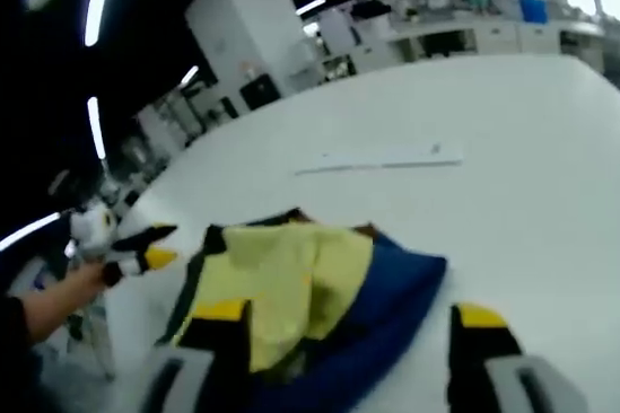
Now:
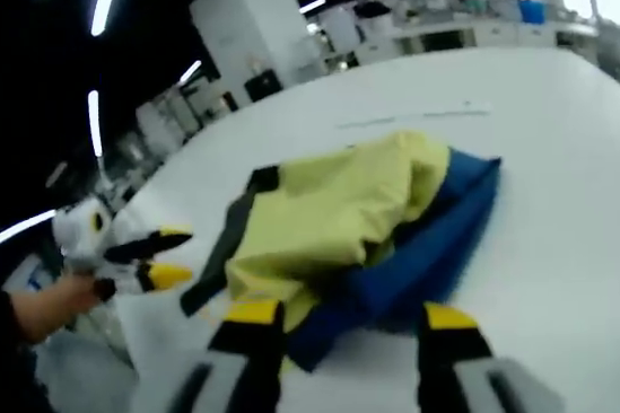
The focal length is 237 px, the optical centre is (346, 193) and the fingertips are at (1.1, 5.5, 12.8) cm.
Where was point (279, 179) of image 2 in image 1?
[225, 243]
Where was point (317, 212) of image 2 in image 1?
[249, 292]
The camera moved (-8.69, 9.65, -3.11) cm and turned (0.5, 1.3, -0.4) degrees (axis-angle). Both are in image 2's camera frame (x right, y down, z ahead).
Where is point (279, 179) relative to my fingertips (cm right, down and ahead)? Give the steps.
Same point in image 1: (225, 243)
Lens distortion: too large to triangulate
Estimated depth ≈ 34.3 cm
Right of the camera ≈ -9.9 cm
Down from the camera ≈ -2.1 cm
From the fingertips = (right, down, depth) − fingertips = (-9.9, -2.1, 34.3) − (1.1, 5.5, 12.8) = (-11.0, -7.6, 21.5) cm
If I closed now, would that point be between the fingertips? no
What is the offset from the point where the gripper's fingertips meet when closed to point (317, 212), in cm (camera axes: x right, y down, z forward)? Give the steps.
Same point in image 1: (249, 292)
Lens distortion: too large to triangulate
Estimated depth ≈ 27.4 cm
Right of the camera = (x − centre x) × depth ÷ focal length = (317 − 346) × 27.4 ÷ 237 = -3.4 cm
Down from the camera = (y − centre y) × depth ÷ focal length = (212 − 193) × 27.4 ÷ 237 = 2.2 cm
From the fingertips = (right, down, depth) − fingertips = (-3.4, 2.2, 27.4) − (1.1, 5.5, 12.8) = (-4.5, -3.3, 14.6) cm
If I closed now, would that point be between the fingertips? no
